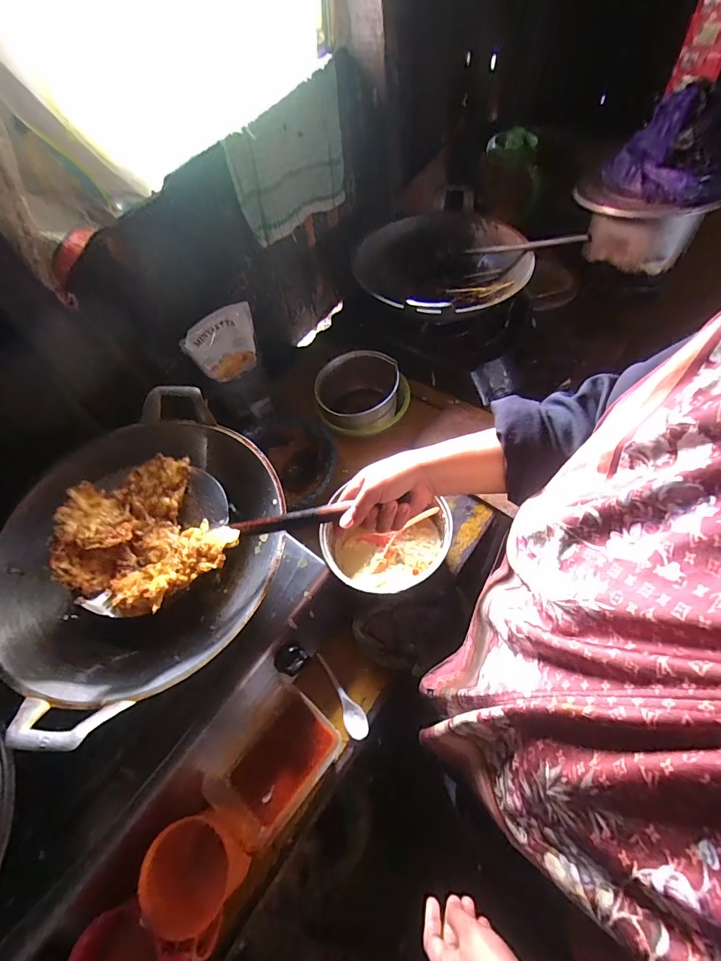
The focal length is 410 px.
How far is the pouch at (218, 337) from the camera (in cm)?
74.1
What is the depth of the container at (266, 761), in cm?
58.6
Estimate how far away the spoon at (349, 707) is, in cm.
63.5
